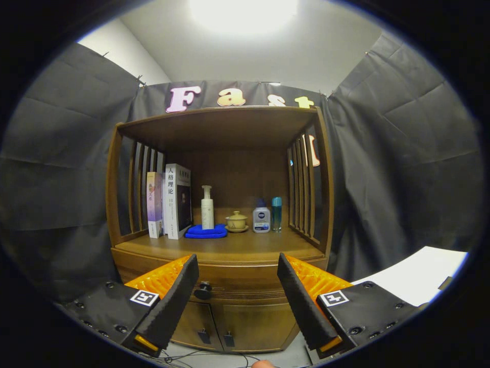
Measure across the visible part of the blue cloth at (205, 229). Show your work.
Actual span ≈ 12.2 cm
Opposite edges: (187, 230), (224, 228)
Span in pixels = √((224 − 187)² + (230 − 228)²) = 37 px
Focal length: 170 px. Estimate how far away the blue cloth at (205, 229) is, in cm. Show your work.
Distance from the camera = focal length × actual span / span in pixels = 170 × 12.2 / 37 = 56.1 cm
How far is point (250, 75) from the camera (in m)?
1.879
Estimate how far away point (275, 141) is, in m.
0.580
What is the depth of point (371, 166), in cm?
85.3
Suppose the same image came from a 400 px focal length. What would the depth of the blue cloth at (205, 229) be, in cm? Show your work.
Distance from the camera = focal length × actual span / span in pixels = 400 × 12.2 / 37 = 131.9 cm
